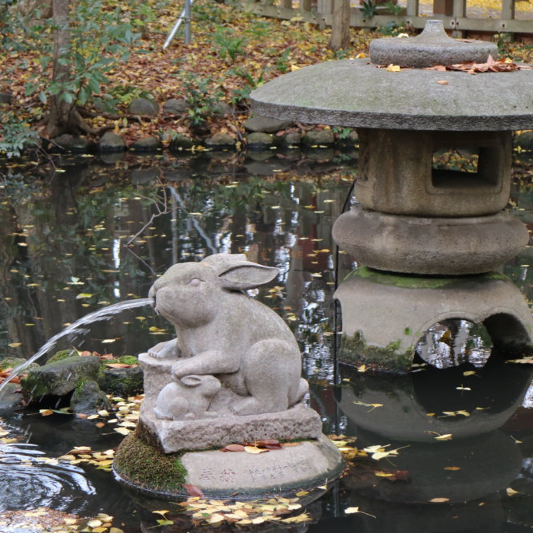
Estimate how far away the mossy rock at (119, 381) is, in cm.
1257.4
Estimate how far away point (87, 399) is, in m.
12.027
